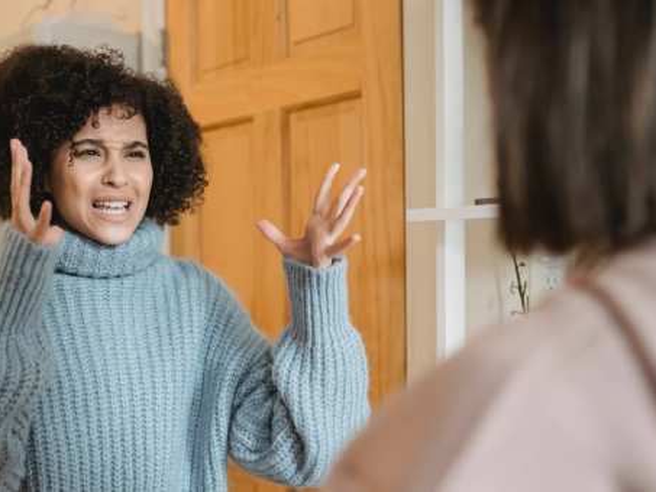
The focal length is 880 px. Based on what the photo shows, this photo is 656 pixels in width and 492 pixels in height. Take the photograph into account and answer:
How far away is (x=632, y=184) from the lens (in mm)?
370

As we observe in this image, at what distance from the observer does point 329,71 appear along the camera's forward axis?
5.30 feet

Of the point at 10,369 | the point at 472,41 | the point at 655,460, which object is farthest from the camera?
the point at 472,41

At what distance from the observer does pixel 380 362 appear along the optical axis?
154cm

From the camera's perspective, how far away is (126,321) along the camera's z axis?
1258 millimetres

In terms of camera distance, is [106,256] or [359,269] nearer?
[106,256]

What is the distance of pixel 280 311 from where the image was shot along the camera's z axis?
67.8 inches

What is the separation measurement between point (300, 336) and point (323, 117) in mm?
559

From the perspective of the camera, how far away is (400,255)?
4.91 feet

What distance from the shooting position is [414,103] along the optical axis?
1.46m

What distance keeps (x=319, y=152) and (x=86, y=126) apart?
503 mm

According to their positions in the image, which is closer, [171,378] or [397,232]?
[171,378]

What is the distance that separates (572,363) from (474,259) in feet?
3.86

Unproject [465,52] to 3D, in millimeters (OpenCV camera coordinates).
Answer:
(226, -317, 1435)

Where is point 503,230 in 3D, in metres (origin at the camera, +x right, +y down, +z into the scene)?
(0.09, -0.01, 0.43)

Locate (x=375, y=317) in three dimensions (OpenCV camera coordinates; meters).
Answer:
(0.08, 0.13, 1.54)

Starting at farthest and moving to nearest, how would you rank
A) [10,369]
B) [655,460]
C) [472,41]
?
[472,41] > [10,369] > [655,460]

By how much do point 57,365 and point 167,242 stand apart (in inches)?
34.8

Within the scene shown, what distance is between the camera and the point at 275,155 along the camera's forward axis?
5.66ft

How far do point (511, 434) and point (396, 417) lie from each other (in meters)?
0.06

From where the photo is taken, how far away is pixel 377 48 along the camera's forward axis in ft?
4.98

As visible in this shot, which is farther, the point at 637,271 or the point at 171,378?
the point at 171,378

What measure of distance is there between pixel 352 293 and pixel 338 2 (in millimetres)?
531
